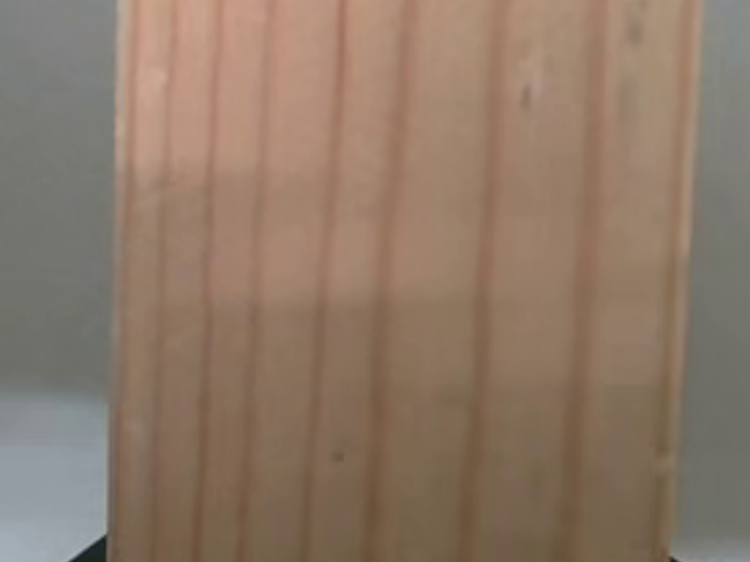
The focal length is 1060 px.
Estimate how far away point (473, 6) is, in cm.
6.7
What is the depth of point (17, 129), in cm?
14.0
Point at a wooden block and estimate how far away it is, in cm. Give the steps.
Pixel: (410, 72)
Edges: (116, 407), (675, 420)
Apparent size = √((675 − 116)² + (420 − 407)²) = 559 px
Real size ≈ 3.7 cm
Distance from the camera = focal length × real size / apparent size = 1060 × 3.7 / 559 = 7.0 cm
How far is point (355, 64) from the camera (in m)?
0.068
